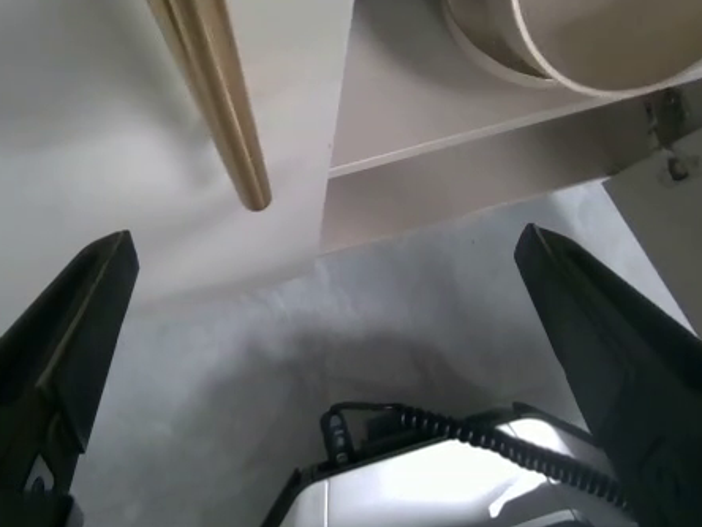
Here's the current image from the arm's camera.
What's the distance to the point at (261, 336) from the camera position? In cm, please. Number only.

71.8

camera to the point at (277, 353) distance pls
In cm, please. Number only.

71.8

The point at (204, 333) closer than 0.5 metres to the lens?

No.

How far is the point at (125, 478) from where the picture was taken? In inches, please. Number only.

26.5

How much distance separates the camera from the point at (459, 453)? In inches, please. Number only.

18.7

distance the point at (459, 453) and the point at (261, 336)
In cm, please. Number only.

33.6

